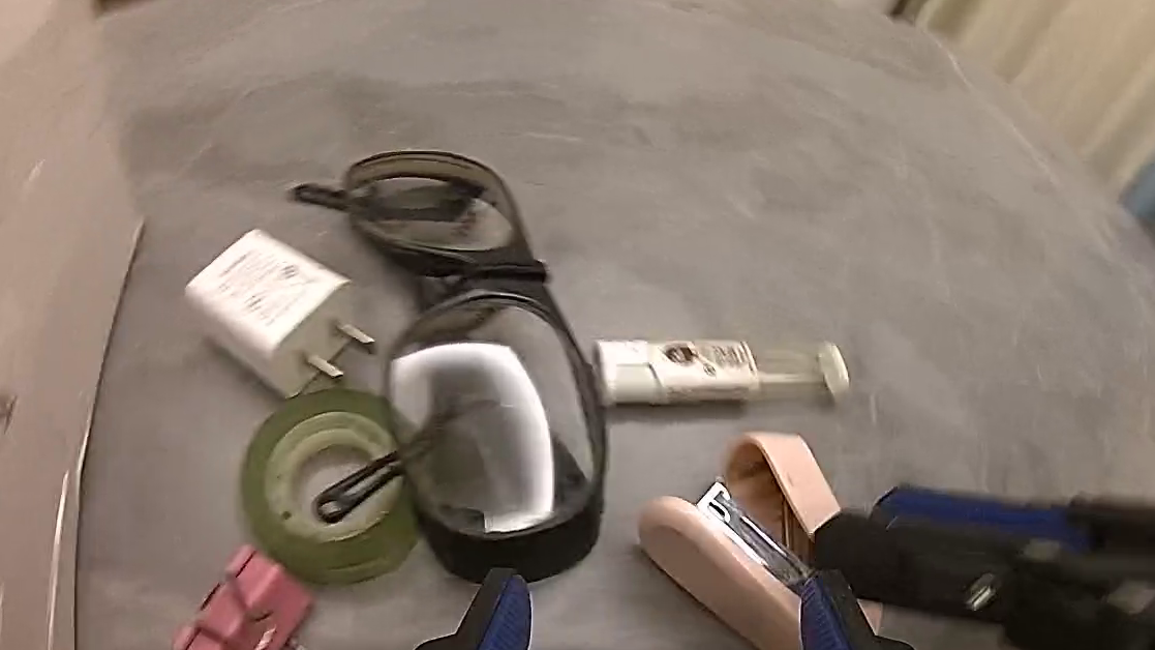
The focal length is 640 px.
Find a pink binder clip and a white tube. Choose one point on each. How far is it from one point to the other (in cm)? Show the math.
Pink binder clip: pixel (242, 627), depth ≈ 10.7 cm
White tube: pixel (718, 370), depth ≈ 18.3 cm
Gap in the image plane ≈ 11.9 cm
Depth gap = 18.3 - 10.7 = 7.6 cm
Straight-line distance = √(gap in the image plane² + depth gap²) = √(11.9² + 7.6²) = 14.1 cm
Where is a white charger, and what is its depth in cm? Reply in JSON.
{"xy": [268, 306], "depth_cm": 13.8}
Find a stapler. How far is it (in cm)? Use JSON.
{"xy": [728, 556], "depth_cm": 13.8}
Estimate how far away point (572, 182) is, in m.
0.228
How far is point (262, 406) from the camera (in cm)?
14.7
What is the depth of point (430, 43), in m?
0.262
